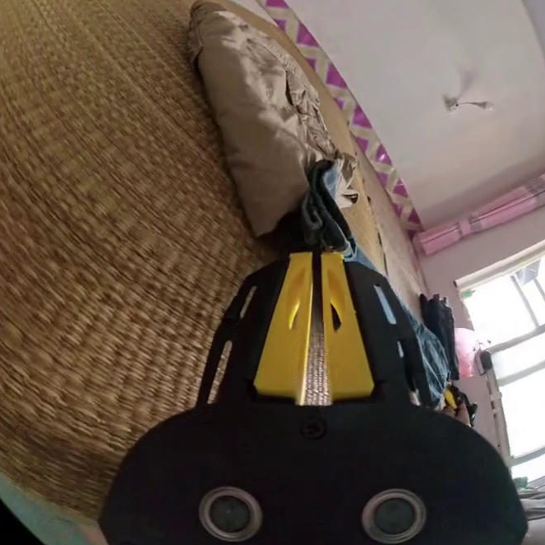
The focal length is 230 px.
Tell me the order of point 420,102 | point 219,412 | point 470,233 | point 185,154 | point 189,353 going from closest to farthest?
point 219,412
point 189,353
point 185,154
point 420,102
point 470,233

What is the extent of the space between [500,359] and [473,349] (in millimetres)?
770

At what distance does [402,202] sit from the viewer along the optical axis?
96.53 inches

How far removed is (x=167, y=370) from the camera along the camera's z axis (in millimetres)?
153

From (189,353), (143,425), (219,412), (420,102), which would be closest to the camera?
(219,412)

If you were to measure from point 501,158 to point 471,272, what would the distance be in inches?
58.52

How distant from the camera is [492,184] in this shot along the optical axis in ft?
6.18

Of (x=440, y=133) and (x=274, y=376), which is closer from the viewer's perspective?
(x=274, y=376)

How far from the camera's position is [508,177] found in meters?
1.72

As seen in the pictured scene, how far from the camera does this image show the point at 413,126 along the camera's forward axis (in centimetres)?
175.6

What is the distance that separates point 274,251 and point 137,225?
0.17m

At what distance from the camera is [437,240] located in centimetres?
232.2

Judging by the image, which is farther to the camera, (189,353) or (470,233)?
(470,233)

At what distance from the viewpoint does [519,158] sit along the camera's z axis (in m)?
1.49

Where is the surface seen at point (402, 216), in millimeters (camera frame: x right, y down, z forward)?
(1634, -701, 2572)

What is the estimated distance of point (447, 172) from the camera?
200.6 cm

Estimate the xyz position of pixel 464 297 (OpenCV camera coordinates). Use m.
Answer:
(2.108, 0.331, 1.994)

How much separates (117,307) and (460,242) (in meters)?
3.18

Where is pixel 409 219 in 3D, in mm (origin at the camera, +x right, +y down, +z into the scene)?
(1762, -680, 2592)

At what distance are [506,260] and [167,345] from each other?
3058 mm

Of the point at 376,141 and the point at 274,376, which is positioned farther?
the point at 376,141

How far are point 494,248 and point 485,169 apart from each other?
985 millimetres

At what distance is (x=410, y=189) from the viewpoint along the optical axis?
7.578ft
